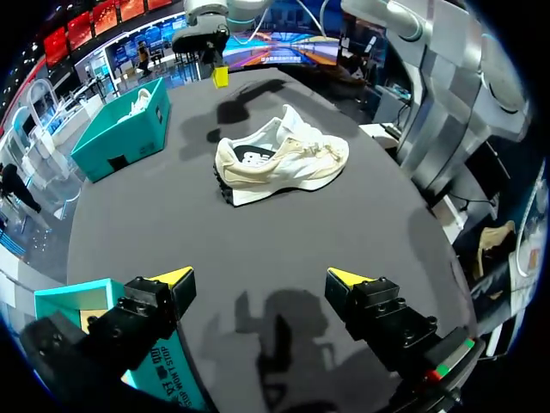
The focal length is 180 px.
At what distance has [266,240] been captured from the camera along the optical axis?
0.30 meters

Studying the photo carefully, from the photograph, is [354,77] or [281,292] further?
[354,77]

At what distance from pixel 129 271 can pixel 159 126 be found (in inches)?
15.82

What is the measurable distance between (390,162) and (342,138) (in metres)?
0.16

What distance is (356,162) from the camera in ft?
1.35

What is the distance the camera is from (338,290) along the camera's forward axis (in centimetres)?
8.6

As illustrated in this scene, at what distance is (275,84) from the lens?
2.261ft

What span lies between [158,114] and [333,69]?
12.560ft

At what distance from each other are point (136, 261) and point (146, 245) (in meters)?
0.04

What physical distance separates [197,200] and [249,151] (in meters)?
0.14

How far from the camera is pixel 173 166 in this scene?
40.6 cm

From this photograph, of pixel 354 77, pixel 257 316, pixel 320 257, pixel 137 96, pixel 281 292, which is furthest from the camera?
pixel 354 77

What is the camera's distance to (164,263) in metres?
0.28

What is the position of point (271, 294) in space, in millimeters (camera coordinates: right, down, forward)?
(6, 137, 255)

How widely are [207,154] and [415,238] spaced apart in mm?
528

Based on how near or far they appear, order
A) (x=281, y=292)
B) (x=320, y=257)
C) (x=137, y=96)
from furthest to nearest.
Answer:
1. (x=137, y=96)
2. (x=320, y=257)
3. (x=281, y=292)

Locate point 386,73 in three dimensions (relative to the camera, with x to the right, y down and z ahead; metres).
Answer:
(1.423, -1.578, 1.393)

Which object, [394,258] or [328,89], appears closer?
[394,258]

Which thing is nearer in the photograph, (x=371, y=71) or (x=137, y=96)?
(x=137, y=96)

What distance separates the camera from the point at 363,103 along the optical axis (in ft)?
7.42

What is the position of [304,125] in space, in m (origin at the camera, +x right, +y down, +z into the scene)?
(0.063, -0.136, 0.286)

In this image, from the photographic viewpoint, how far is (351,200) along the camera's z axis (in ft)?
1.14

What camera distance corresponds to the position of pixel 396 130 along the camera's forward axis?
2.935 ft
